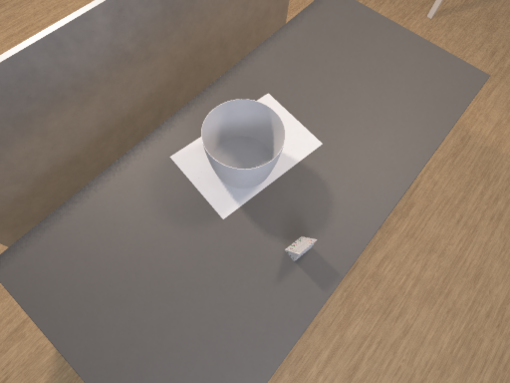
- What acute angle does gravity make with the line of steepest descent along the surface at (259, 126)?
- 9 deg
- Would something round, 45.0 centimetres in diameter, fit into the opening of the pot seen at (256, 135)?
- no
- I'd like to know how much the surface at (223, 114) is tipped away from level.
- 85 deg
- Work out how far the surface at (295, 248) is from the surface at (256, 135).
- 39.1 centimetres
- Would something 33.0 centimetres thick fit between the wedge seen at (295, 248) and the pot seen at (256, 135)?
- no
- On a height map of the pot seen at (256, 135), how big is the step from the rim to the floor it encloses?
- 15.6 centimetres
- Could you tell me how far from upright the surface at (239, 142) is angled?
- 89 deg
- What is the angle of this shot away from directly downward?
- 25 deg
